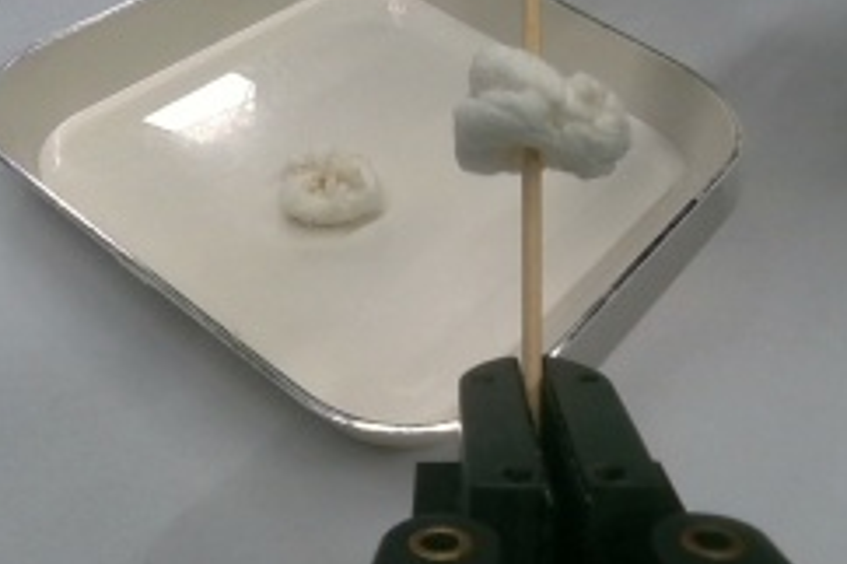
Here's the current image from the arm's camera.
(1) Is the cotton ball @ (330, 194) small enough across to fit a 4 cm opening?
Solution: Yes
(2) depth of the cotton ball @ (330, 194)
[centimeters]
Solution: Roughly 18.0 cm.
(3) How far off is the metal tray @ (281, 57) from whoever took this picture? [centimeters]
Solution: It's about 22.2 cm away.
